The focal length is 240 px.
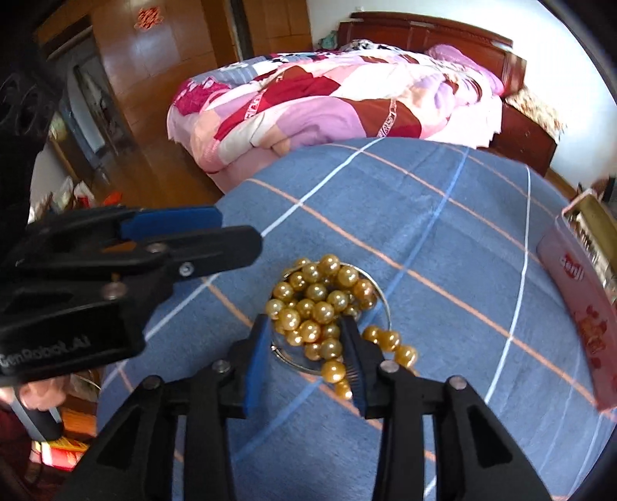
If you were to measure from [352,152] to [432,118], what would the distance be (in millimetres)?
526

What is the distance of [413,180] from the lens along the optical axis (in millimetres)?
181

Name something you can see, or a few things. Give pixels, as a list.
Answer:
- silver bangle [385, 304]

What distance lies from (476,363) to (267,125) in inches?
21.87

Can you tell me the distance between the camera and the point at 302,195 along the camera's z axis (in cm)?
18.1

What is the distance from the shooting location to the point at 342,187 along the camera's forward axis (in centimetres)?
18.2

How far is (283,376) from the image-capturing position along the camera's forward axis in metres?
0.11

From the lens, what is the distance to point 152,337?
0.12 meters

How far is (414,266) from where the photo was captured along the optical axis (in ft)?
0.47

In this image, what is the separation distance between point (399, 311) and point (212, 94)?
1094 millimetres

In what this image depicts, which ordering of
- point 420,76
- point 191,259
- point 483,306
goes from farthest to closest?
point 420,76
point 483,306
point 191,259

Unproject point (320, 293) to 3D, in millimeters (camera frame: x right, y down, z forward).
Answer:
(10, 15, 116)

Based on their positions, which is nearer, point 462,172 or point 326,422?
point 326,422

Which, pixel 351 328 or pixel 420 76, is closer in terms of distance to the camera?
pixel 351 328

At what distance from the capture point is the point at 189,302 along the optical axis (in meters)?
0.14

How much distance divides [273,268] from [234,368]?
81 millimetres

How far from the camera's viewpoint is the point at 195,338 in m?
0.12

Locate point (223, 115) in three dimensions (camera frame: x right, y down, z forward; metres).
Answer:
(-0.265, -0.504, 0.658)
